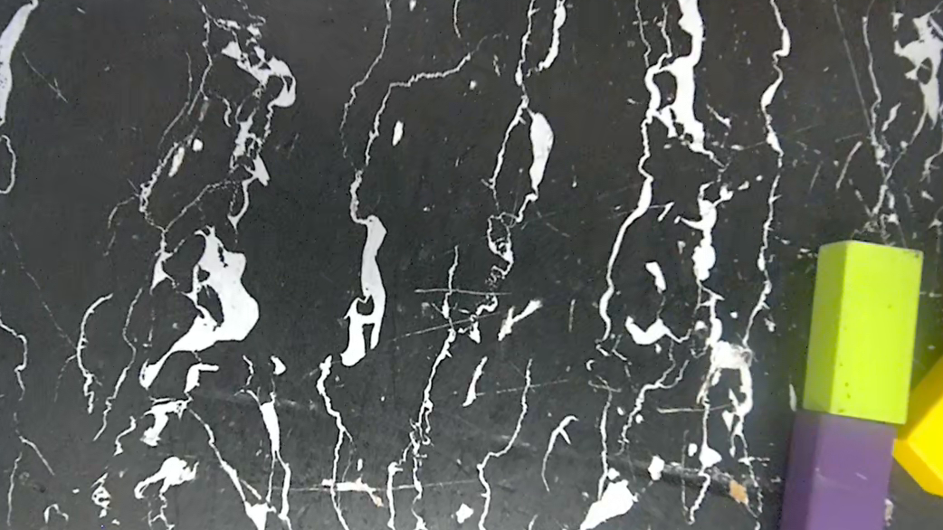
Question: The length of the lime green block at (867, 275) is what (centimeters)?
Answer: 6.0

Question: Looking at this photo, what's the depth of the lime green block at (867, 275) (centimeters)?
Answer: 22.1

